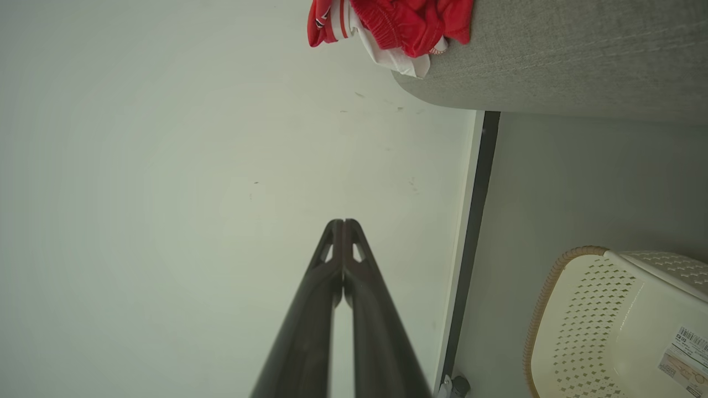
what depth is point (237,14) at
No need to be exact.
19 inches

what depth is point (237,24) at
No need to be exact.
19 inches

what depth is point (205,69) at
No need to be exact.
20 inches

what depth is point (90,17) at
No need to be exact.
17 inches

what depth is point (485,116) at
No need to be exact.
24 inches

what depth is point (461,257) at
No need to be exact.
31 inches

